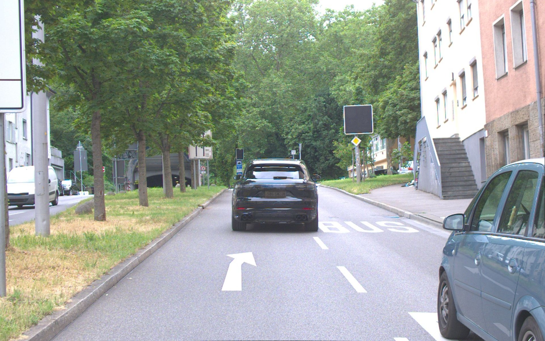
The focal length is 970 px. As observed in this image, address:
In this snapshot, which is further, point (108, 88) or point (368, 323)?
point (108, 88)

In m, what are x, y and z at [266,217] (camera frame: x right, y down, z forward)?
(-0.08, 1.08, 21.03)

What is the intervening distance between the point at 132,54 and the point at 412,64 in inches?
1515

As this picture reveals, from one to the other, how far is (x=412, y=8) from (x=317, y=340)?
49.3 m

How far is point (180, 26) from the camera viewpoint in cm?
2364

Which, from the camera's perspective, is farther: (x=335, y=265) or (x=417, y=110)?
(x=417, y=110)

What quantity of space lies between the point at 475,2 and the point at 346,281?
24801 mm

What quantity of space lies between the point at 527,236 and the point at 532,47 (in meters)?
19.3

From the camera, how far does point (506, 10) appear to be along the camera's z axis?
26.3 metres

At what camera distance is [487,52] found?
33.3m

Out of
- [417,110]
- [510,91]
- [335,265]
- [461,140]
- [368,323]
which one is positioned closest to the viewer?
[368,323]

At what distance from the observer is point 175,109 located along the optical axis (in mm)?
32055

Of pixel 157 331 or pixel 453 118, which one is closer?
pixel 157 331

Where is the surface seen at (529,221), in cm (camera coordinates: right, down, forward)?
(169, 35, 636)

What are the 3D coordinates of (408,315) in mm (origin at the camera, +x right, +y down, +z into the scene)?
(1401, 1503, 9890)

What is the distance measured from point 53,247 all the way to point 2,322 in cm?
770

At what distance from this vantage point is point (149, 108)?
30809 mm

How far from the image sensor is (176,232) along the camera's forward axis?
2078 cm

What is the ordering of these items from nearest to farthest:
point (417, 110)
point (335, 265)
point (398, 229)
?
point (335, 265), point (398, 229), point (417, 110)

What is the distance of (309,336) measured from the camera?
8.61 m

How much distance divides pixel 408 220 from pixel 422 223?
143cm

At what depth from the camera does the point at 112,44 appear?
20177 mm

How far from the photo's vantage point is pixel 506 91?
87.6 feet
